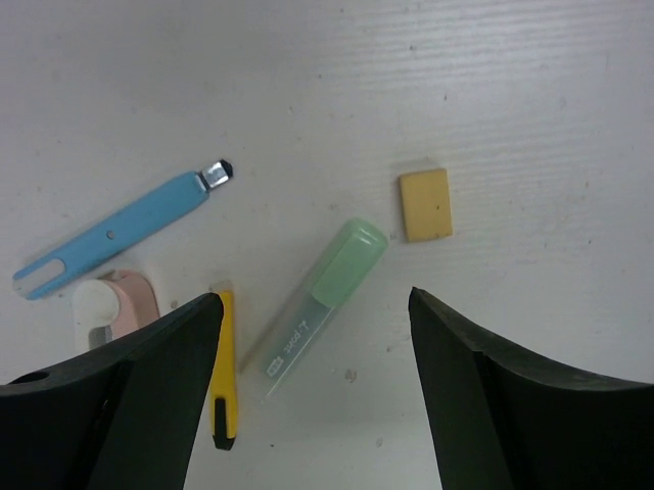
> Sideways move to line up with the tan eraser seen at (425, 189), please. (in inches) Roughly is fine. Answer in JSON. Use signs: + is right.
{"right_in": 2}
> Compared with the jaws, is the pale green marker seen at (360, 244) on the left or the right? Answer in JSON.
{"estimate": "right"}
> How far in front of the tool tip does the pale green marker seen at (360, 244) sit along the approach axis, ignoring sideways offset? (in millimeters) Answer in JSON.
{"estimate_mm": 49}
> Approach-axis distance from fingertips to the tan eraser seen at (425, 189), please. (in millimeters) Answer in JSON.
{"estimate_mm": 65}
